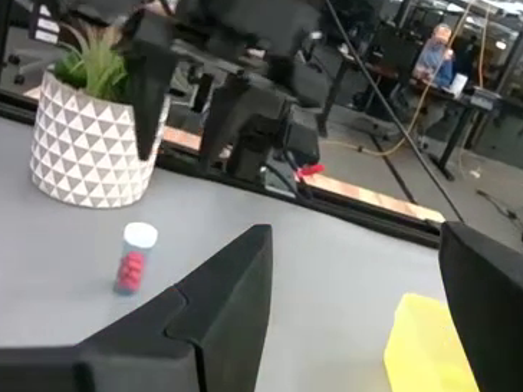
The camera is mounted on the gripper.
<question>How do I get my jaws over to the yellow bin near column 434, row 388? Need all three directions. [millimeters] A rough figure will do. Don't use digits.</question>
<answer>right by seventy-four millimetres, down by two hundred twenty-two millimetres, forward by one hundred seventy-three millimetres</answer>
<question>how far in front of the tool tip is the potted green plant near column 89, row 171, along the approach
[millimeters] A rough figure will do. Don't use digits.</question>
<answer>three hundred fifty-four millimetres</answer>
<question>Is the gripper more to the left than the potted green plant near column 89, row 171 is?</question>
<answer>no</answer>
